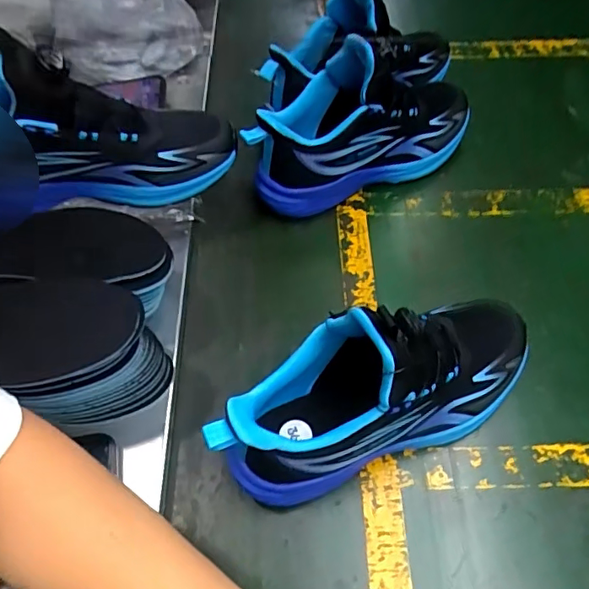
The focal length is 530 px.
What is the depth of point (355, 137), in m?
0.54
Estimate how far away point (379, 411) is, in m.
0.36
